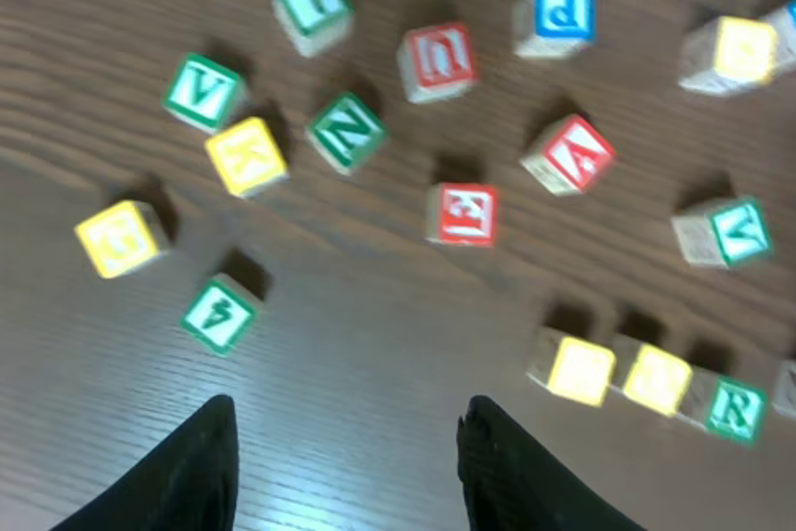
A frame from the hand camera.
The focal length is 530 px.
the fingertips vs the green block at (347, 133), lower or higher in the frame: Lower.
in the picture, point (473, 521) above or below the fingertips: Below.
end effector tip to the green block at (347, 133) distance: 0.191 metres.
